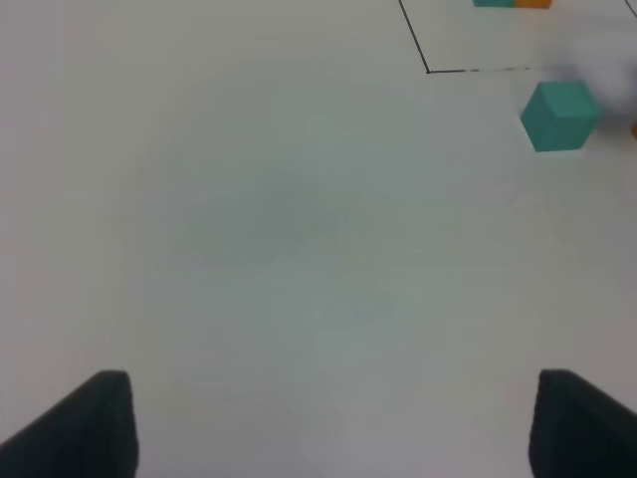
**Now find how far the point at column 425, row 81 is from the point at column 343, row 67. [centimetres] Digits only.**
7.3

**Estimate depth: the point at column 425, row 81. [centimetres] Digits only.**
53.3

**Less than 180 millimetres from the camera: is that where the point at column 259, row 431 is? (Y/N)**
N.

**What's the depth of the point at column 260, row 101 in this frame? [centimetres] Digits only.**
49.5

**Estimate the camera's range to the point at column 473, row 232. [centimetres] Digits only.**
44.0

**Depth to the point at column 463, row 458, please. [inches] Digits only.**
13.5

